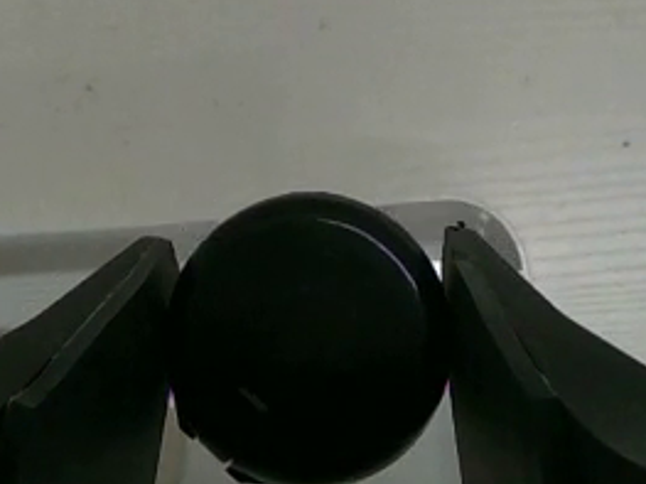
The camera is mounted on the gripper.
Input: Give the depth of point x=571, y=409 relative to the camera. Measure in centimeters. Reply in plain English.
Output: Point x=571, y=409 appears at a camera distance of 8.1 centimeters.
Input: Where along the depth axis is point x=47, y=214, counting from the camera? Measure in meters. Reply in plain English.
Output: In camera coordinates, point x=47, y=214 has a depth of 0.283 meters.
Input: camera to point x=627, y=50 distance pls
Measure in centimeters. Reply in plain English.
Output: From the viewpoint of this photo, point x=627, y=50 is 27.0 centimeters away.
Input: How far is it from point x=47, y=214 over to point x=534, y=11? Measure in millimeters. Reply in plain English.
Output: Measured in 3D, the distance from point x=47, y=214 to point x=534, y=11 is 153 millimeters.
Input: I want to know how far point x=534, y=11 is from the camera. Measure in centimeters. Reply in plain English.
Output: Along the camera's viewing axis, point x=534, y=11 is 27.5 centimeters out.
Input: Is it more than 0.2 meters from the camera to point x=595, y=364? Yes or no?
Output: No.
